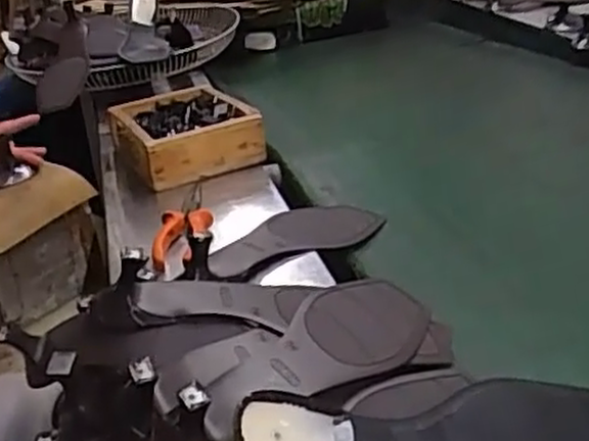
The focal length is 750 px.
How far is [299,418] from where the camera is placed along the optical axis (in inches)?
18.15

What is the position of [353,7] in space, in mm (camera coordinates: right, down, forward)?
(136, -495, 1739)

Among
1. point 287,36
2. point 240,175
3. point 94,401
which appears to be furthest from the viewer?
point 287,36

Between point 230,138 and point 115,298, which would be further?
point 230,138

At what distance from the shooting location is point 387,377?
1.761 feet

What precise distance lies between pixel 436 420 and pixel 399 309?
11.9cm

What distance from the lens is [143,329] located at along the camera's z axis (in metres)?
0.547

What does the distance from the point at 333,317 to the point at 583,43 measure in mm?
874

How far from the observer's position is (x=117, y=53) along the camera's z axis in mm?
1187

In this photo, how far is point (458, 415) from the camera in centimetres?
50.7

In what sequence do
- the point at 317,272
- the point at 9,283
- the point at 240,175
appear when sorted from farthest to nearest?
the point at 240,175, the point at 9,283, the point at 317,272

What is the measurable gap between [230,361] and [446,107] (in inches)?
26.98

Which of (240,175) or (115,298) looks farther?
(240,175)

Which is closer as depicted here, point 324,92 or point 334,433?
point 334,433

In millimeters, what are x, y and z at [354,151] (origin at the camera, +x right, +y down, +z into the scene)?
(77, -92, 1003)

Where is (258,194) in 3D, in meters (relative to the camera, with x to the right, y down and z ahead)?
(-0.042, -0.031, 0.872)

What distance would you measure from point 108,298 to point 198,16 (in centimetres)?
104.1

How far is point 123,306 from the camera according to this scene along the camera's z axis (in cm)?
54.8

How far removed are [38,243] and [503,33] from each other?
3.427ft

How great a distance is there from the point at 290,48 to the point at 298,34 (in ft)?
0.122

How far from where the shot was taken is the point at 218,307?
56.0 centimetres

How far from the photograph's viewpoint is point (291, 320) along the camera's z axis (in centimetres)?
56.2

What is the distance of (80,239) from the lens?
0.883m
